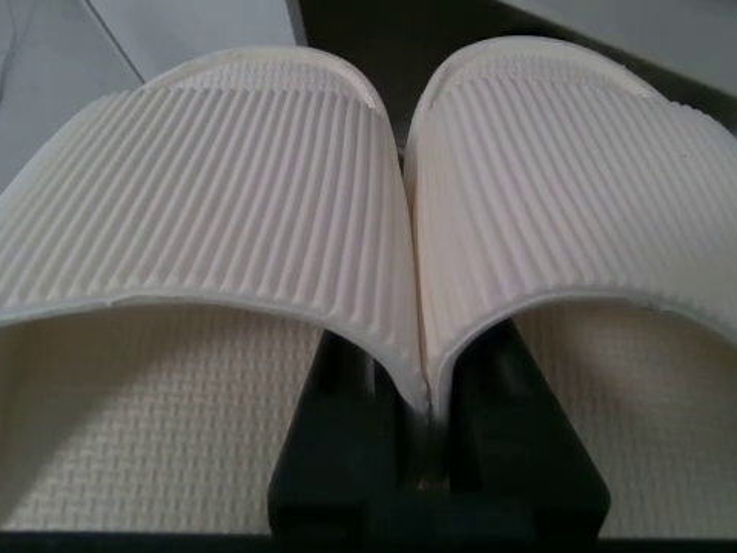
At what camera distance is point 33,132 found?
110.0cm

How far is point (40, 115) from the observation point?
111.3cm

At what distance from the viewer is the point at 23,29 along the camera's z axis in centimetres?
119.6

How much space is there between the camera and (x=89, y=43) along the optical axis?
1.15 m
